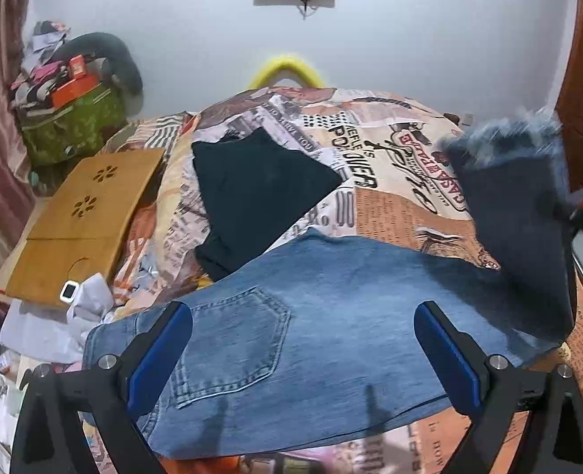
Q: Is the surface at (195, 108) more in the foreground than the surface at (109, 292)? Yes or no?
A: No.
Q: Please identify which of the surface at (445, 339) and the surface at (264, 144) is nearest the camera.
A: It looks like the surface at (445, 339) is nearer.
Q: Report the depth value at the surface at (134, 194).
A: Somewhere near 558 mm.
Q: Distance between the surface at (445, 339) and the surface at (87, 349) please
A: It's about 351 mm.
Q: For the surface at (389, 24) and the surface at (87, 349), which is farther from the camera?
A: The surface at (389, 24) is the more distant one.
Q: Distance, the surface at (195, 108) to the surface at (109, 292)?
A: Close to 1358 mm.
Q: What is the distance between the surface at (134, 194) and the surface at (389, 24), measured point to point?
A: Around 1484 mm.
